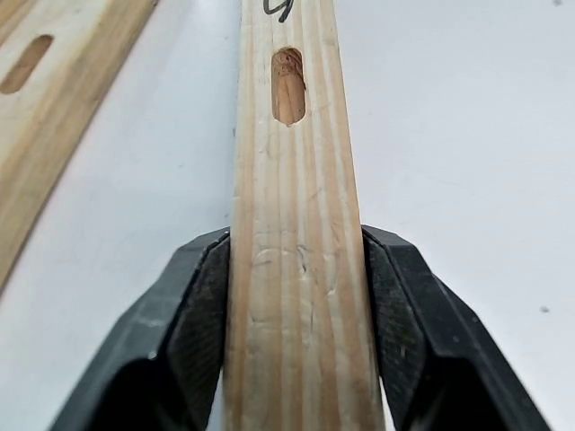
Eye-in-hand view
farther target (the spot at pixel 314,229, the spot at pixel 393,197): the spot at pixel 393,197
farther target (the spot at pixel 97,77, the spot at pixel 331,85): the spot at pixel 97,77
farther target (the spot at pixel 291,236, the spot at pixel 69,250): the spot at pixel 69,250
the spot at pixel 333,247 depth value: 3.2 in
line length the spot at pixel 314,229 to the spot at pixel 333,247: 0.3 in
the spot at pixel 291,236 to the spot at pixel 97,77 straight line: 5.1 in
